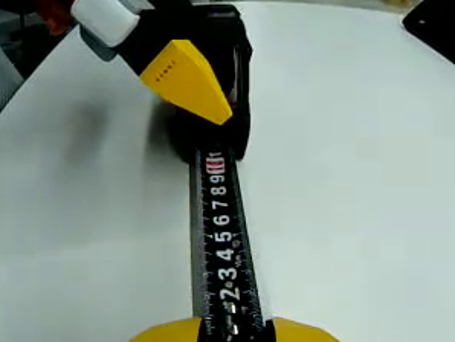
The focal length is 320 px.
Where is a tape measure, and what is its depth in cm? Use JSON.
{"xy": [225, 283], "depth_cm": 12.5}
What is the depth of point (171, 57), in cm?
15.7
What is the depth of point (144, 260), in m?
0.151
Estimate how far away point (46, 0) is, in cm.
16.7
